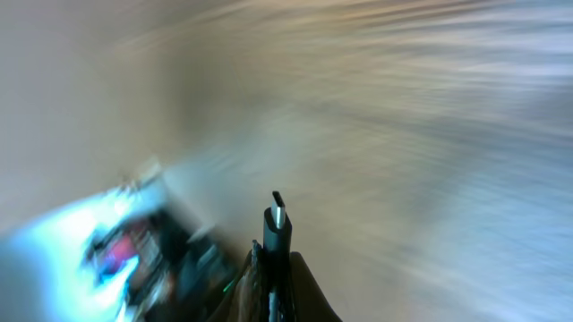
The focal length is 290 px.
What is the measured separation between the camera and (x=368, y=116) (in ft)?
0.540

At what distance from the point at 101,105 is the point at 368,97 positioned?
2.701 ft

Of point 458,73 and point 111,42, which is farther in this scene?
point 111,42

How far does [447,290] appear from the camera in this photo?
0.170 meters

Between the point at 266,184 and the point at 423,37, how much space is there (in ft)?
0.660

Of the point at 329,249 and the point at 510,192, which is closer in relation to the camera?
the point at 510,192

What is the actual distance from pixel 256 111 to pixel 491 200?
181 mm

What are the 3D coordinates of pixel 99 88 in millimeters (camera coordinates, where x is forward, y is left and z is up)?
(764, 488, 188)

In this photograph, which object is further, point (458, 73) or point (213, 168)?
point (213, 168)

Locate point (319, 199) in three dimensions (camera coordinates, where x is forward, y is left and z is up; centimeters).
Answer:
(23.5, -2.8, -3.2)

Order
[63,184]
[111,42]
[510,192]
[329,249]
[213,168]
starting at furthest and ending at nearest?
[63,184], [111,42], [213,168], [329,249], [510,192]

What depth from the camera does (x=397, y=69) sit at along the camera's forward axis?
0.460ft

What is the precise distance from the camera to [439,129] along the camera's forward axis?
0.136 metres

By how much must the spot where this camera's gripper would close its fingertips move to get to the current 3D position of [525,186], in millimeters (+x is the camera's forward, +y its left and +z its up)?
(23, -99, 24)

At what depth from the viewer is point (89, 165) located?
0.789 m

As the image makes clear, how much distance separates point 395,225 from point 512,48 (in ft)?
0.372

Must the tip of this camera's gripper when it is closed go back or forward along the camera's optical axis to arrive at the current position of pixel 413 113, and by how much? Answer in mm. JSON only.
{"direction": "forward", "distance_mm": 48}

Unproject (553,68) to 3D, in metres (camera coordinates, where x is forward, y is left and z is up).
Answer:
(0.098, -0.092, 0.031)

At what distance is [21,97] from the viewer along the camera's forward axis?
2.225 ft

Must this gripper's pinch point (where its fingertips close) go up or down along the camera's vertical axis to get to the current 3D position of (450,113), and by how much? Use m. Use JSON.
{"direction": "up", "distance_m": 0.056}

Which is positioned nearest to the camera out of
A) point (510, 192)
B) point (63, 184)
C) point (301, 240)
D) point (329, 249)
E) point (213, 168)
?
point (510, 192)

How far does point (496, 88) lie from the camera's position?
11.2 centimetres

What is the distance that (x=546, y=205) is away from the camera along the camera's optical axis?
0.115 meters

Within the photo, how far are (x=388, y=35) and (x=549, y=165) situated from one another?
8.5 centimetres

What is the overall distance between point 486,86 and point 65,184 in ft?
3.077

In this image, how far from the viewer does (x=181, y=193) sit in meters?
0.609

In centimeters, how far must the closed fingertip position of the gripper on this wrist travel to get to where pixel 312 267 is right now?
21.3
